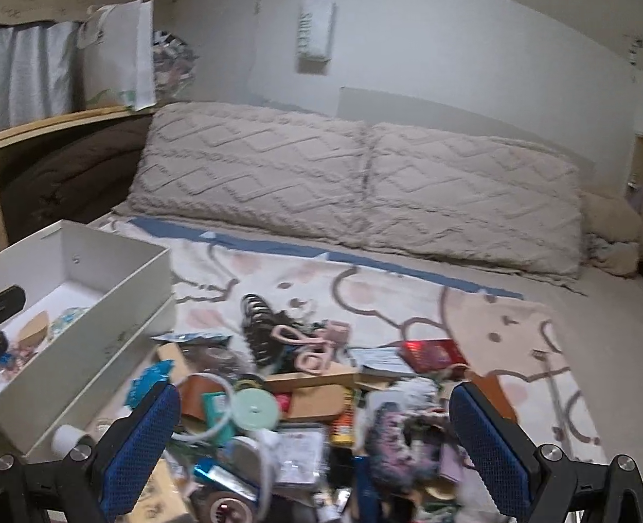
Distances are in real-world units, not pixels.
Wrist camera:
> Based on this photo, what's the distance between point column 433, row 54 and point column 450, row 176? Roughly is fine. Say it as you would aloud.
Sixty-four centimetres
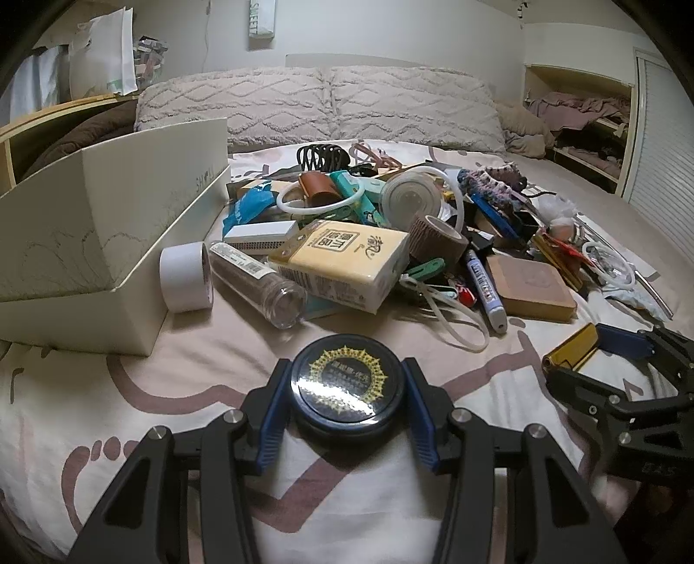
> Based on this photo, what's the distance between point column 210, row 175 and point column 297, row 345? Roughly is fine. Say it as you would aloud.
Twenty-two centimetres
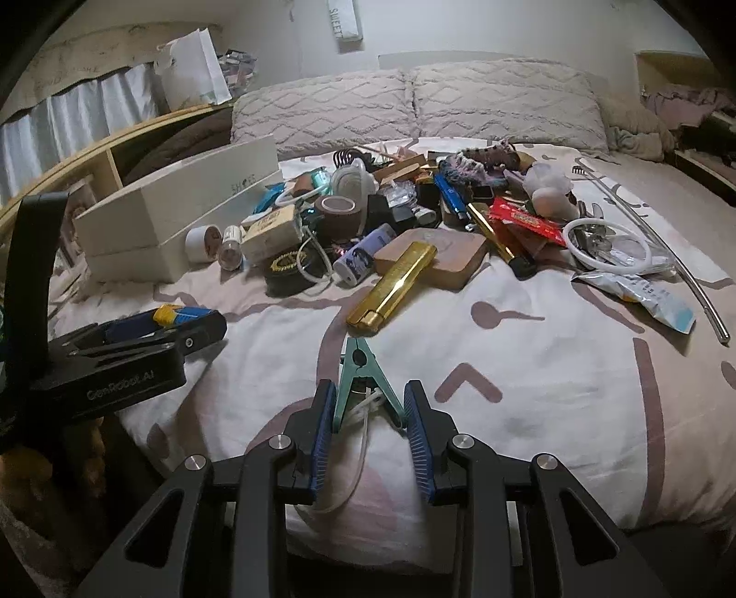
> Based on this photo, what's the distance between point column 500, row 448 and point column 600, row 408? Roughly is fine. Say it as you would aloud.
Five centimetres
